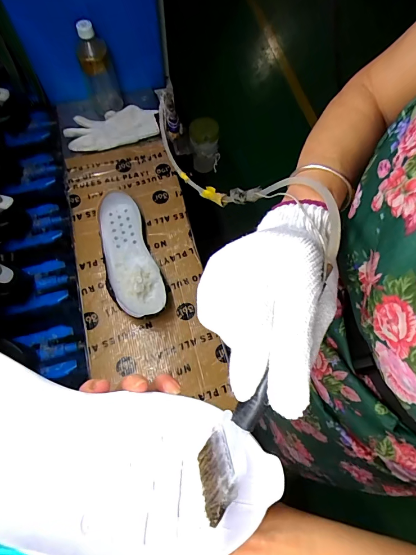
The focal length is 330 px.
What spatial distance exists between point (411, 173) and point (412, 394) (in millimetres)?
139

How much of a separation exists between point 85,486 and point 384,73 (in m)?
0.384

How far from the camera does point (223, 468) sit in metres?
0.197

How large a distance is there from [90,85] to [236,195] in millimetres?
490

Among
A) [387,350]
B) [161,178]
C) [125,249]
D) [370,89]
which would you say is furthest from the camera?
[161,178]

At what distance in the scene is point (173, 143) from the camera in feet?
2.475

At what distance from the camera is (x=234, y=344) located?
0.202m

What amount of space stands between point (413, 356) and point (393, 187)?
0.107 meters

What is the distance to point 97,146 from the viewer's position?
2.327ft

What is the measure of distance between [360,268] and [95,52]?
620 mm

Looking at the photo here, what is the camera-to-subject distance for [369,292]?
0.236 metres

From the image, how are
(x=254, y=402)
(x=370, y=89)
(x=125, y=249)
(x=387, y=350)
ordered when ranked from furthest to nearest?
(x=125, y=249)
(x=370, y=89)
(x=387, y=350)
(x=254, y=402)

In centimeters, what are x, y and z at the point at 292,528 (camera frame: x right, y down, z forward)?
(5.9, 17.4, 23.0)

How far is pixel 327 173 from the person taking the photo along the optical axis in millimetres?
287

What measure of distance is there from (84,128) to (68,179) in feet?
0.403

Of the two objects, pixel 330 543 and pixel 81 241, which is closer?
pixel 330 543

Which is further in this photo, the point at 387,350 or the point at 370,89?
the point at 370,89

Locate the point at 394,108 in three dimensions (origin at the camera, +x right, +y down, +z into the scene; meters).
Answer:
(0.166, -0.150, 0.295)

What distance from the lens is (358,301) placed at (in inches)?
10.81

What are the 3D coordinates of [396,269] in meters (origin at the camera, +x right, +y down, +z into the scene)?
(0.119, -0.005, 0.209)

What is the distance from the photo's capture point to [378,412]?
29.4 centimetres

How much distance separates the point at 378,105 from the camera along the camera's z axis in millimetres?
302

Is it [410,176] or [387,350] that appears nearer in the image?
[410,176]
